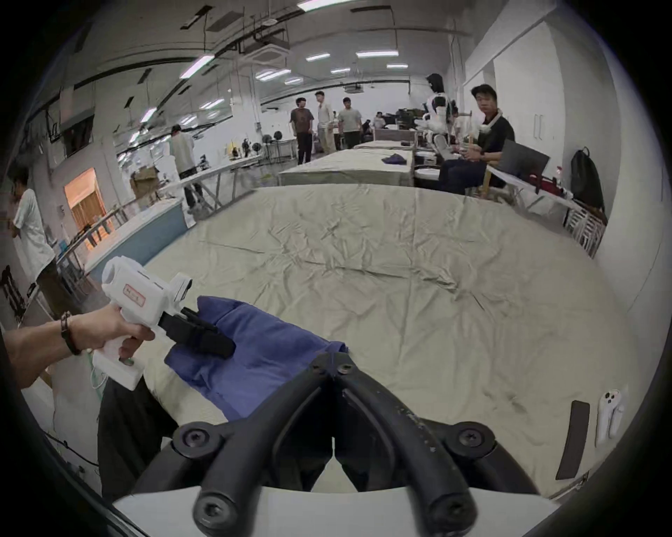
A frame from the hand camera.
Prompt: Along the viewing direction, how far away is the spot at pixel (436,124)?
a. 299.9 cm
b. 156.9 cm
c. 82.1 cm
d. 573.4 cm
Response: b. 156.9 cm

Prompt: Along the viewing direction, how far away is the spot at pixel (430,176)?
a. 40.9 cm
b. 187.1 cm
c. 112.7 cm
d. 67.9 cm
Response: b. 187.1 cm

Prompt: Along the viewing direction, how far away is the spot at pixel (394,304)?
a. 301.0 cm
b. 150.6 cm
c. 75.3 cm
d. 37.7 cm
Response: d. 37.7 cm

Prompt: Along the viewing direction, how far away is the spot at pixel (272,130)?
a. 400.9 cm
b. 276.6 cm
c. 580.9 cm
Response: c. 580.9 cm

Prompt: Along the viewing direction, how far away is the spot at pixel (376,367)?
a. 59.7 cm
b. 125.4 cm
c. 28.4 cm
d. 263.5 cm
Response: c. 28.4 cm

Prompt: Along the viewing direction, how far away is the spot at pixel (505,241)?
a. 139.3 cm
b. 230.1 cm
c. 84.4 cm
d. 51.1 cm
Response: d. 51.1 cm

